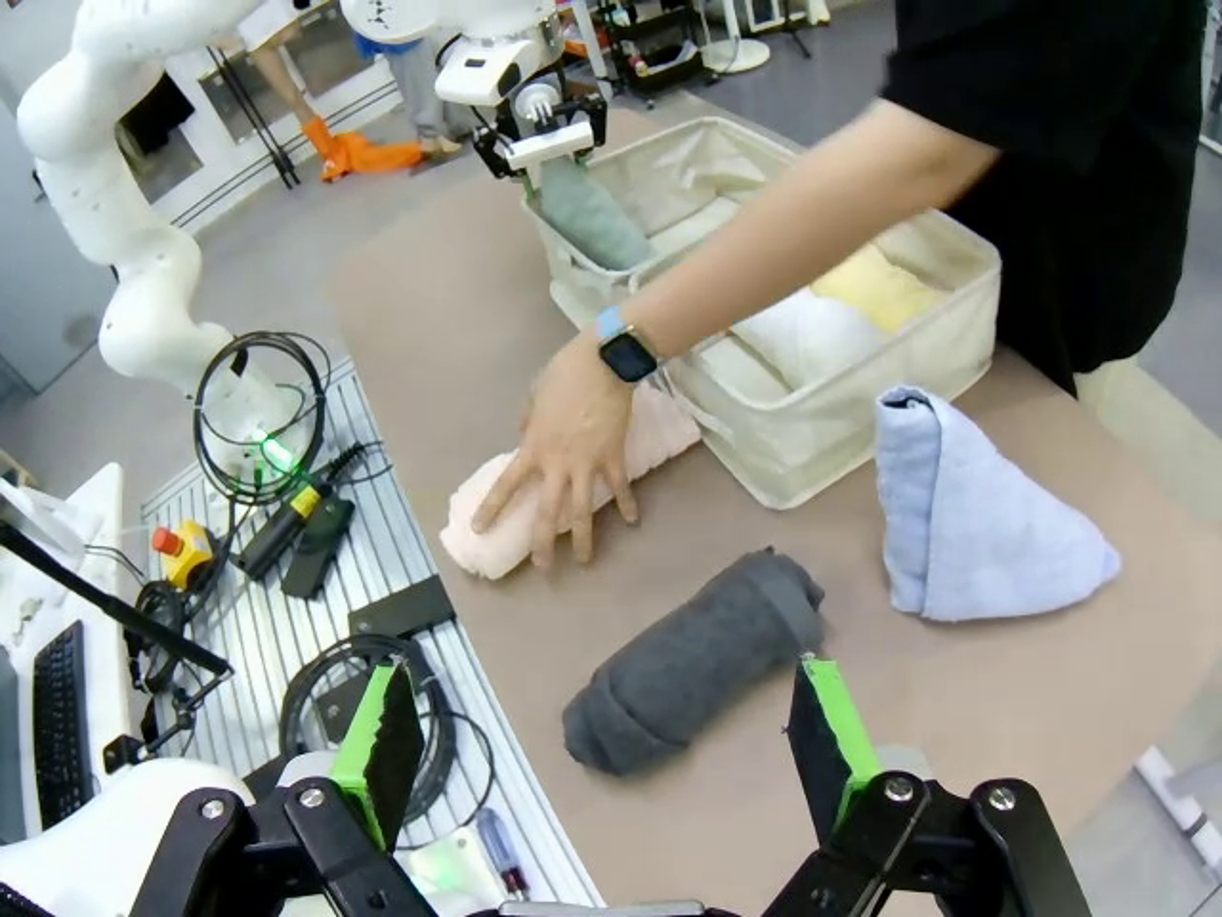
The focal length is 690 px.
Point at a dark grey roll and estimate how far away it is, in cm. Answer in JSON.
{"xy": [652, 698], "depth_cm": 45.0}
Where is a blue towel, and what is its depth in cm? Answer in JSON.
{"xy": [982, 545], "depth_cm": 42.9}
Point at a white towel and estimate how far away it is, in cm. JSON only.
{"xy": [663, 430], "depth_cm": 61.8}
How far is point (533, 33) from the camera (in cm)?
54.6
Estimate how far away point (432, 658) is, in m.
0.756
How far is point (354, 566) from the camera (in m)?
0.866
